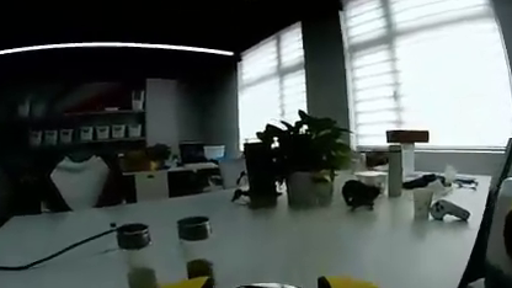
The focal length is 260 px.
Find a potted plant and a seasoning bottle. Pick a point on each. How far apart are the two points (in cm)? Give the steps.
Potted plant: at (310, 149), depth ≈ 96.3 cm
Seasoning bottle: at (195, 238), depth ≈ 36.9 cm
Gap in the image plane ≈ 31.9 cm
Depth gap = 96.3 - 36.9 = 59.4 cm
Straight-line distance = √(gap in the image plane² + depth gap²) = √(31.9² + 59.4²) = 67.4 cm
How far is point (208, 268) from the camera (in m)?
0.381
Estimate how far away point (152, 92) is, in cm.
474.7
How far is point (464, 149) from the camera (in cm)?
168.4
